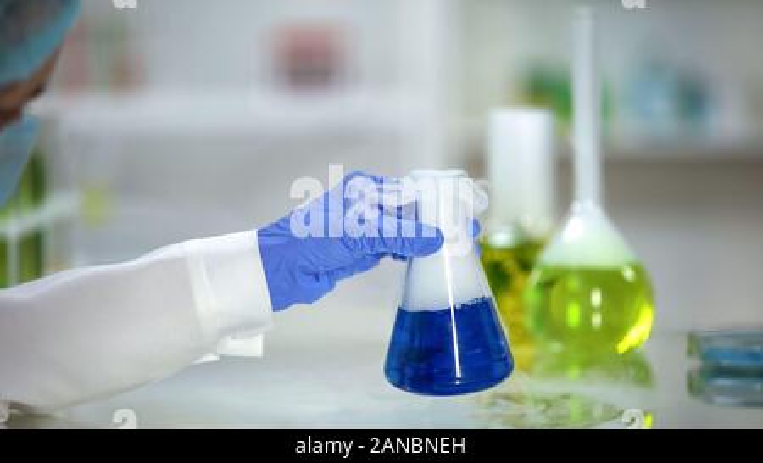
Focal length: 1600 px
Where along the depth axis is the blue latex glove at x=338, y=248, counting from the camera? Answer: Around 104.3 cm.
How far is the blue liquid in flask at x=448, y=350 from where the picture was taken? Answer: Looks like 103.9 cm.
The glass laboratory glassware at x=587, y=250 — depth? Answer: About 118.4 cm.
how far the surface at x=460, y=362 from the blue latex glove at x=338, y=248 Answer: Close to 10.9 cm.
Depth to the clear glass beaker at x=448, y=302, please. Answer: About 104.7 cm from the camera.
